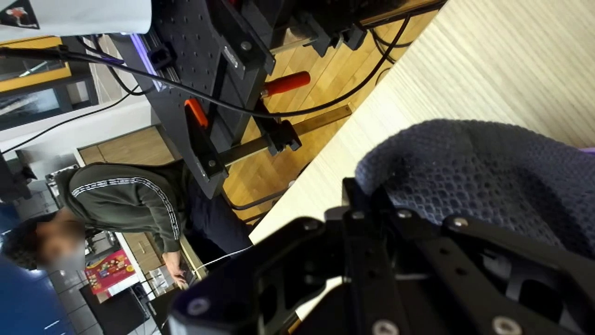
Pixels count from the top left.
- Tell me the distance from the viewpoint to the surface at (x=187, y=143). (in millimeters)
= 548
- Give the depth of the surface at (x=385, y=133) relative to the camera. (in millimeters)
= 348
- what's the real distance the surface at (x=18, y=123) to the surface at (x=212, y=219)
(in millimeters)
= 3123
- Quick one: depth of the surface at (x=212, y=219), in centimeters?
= 153.9
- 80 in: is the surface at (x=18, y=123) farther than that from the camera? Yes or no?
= yes
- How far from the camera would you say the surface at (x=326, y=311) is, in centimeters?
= 8.5
